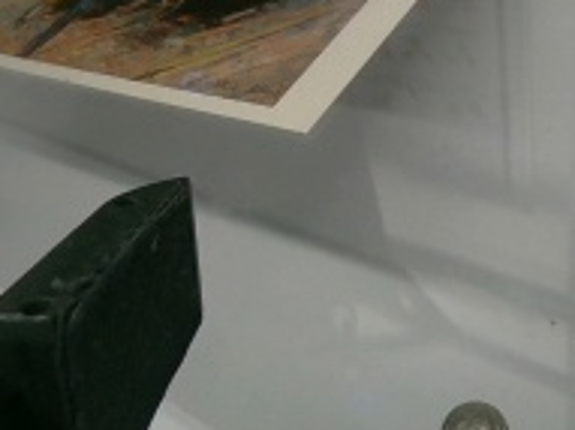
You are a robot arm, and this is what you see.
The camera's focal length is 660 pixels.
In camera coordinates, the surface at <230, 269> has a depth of 19.5 cm.
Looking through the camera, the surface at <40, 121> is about 28.4 cm away.
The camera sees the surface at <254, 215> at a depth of 19.9 cm.
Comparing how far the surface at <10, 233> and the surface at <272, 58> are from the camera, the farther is the surface at <10, 233>.
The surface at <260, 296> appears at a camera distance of 18.4 cm.
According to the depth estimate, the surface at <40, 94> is 29.4 cm from the camera.
